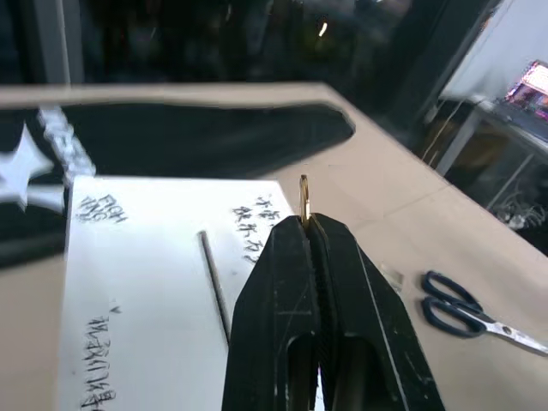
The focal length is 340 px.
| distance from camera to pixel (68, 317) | 15 centimeters |
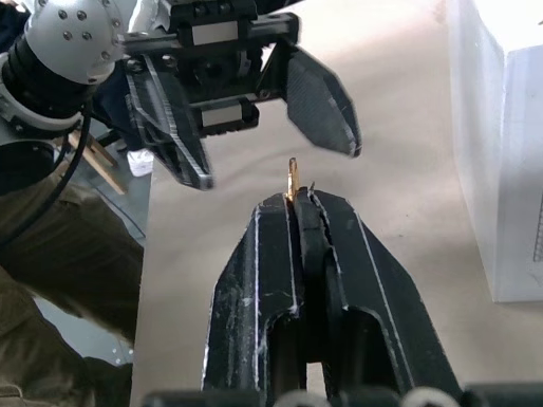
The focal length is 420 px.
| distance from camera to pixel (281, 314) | 6 centimeters |
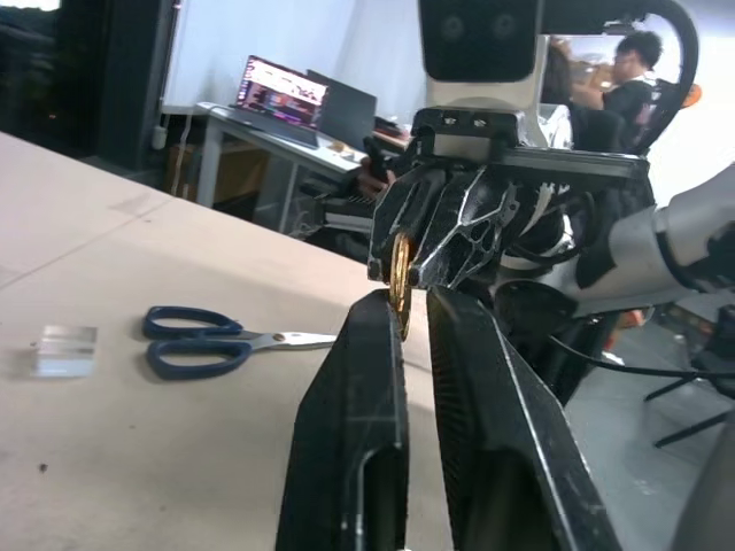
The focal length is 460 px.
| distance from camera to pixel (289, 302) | 46 centimeters |
